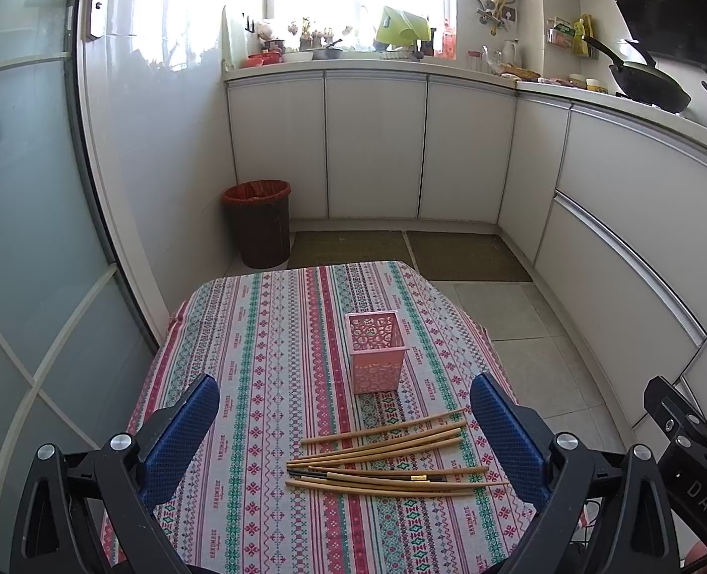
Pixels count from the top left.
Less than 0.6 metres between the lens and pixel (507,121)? no
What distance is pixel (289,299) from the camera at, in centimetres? approximately 62 centimetres
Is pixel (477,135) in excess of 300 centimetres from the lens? no
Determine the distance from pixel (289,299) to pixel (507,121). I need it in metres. approximately 1.16 metres
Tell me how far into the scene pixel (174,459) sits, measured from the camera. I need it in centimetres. approximately 7 centimetres
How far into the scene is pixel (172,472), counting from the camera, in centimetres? approximately 7 centimetres
